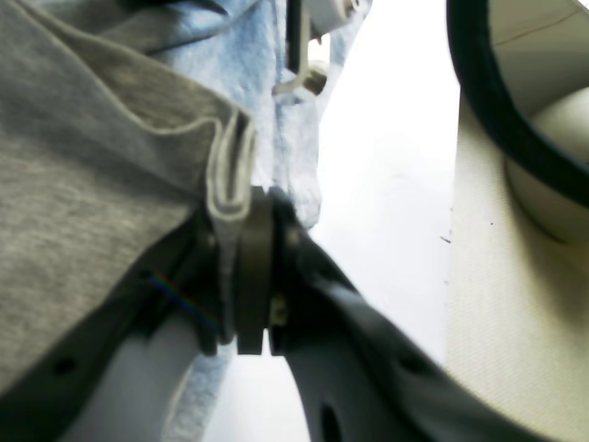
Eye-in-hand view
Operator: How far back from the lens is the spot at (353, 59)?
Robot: 242mm.
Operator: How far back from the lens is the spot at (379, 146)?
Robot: 233mm.
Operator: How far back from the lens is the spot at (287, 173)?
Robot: 185mm.
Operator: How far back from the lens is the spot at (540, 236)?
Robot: 1593mm.
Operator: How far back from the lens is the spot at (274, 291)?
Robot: 97mm.
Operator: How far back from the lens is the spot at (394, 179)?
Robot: 231mm.
